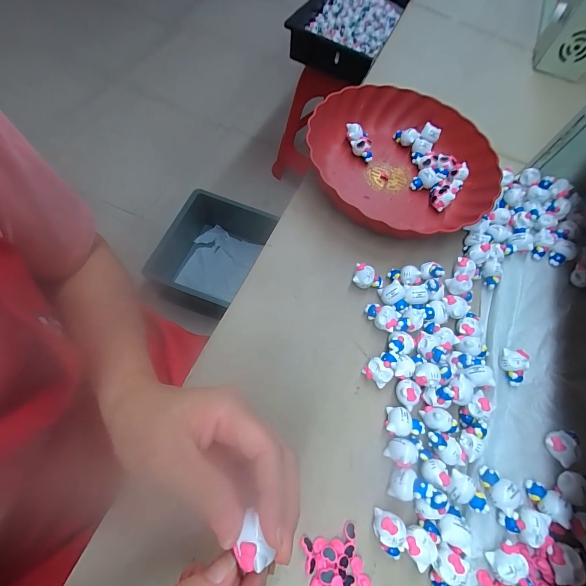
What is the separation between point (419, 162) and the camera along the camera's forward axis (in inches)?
17.79

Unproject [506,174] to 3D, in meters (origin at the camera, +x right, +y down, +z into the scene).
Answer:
(0.280, -0.155, 0.428)

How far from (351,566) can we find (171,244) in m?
1.18

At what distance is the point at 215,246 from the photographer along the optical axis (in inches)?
46.78

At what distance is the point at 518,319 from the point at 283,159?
3.817 feet

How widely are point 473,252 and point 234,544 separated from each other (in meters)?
0.36

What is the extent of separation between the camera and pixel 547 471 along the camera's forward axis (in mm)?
288

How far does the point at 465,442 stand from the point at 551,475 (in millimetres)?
77

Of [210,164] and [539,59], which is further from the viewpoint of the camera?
[210,164]

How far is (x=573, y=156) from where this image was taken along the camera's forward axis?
1.311 feet

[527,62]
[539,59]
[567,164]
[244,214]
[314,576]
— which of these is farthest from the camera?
[244,214]

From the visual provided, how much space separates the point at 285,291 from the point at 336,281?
0.06m

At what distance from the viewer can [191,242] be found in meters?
1.23

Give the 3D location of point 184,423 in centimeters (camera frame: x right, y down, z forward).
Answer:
(-6.1, 7.4, 18.5)

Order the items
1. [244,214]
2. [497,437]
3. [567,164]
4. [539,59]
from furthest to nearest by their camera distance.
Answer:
[244,214]
[539,59]
[567,164]
[497,437]

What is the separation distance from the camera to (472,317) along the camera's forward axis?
35.2 cm

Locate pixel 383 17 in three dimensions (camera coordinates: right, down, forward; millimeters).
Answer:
(254, -778, 921)

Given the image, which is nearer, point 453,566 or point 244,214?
point 453,566

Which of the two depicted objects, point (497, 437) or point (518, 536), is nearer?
point (518, 536)

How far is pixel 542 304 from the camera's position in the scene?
36.6 centimetres

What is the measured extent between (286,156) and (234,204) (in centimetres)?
36.8

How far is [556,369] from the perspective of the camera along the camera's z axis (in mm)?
333

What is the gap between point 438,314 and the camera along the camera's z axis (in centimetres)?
35.2
